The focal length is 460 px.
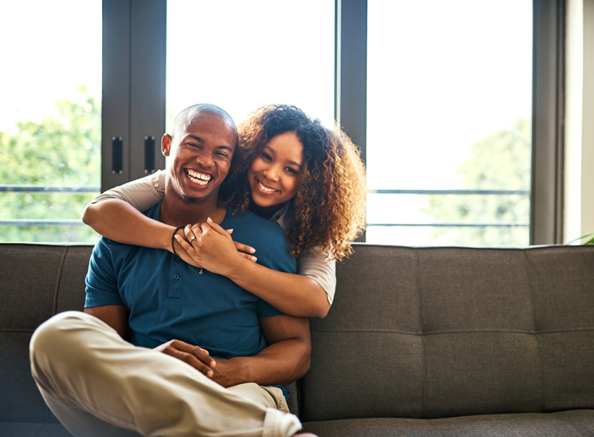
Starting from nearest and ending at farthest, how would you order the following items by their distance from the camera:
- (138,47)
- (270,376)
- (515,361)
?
(270,376) < (515,361) < (138,47)

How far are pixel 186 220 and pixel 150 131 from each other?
1.02 meters

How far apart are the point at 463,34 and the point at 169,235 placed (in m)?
2.01

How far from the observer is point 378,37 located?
237cm

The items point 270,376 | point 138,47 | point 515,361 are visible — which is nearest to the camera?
point 270,376

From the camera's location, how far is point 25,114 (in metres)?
2.29

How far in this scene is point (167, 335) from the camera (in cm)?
118

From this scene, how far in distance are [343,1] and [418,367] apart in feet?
5.74

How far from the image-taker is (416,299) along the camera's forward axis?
1439mm

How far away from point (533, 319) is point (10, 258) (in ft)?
5.38

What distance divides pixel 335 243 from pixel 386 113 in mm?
1249

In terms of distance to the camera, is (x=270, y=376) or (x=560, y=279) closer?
(x=270, y=376)

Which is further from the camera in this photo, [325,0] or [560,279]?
[325,0]

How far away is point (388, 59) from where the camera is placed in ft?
7.80

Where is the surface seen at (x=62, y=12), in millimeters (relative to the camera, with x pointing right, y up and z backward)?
(-1164, 1022, -2271)

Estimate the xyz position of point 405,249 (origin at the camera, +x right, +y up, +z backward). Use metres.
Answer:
(0.36, -0.10, -1.52)

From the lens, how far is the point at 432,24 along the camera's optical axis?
95.3 inches

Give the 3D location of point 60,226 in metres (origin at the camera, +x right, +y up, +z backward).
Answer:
(-1.21, -0.04, -2.35)

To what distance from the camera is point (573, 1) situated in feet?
7.29

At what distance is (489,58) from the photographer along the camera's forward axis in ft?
7.98

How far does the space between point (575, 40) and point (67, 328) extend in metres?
2.46

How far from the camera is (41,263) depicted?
141 cm

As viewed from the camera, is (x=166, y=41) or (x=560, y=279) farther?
(x=166, y=41)
